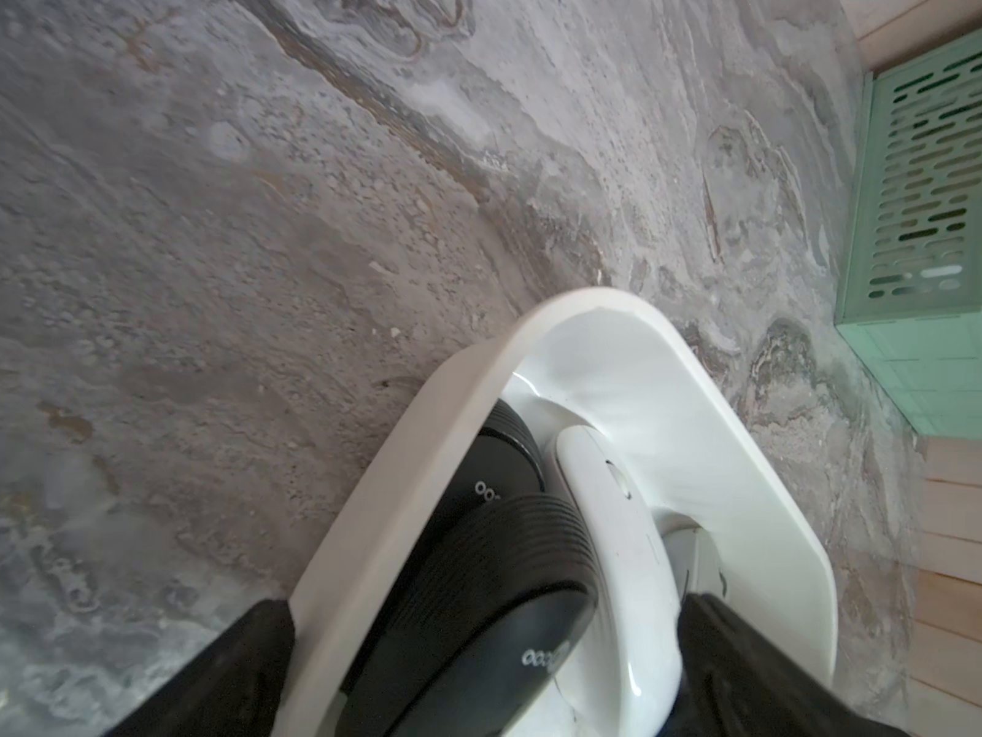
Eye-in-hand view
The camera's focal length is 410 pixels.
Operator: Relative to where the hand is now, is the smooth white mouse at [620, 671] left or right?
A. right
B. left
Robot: A.
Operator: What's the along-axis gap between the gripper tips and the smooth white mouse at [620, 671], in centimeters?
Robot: 1.4 centimeters
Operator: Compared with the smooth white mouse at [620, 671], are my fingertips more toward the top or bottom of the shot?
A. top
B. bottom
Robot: A.
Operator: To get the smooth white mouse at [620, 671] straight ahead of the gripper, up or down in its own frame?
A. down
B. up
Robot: A.
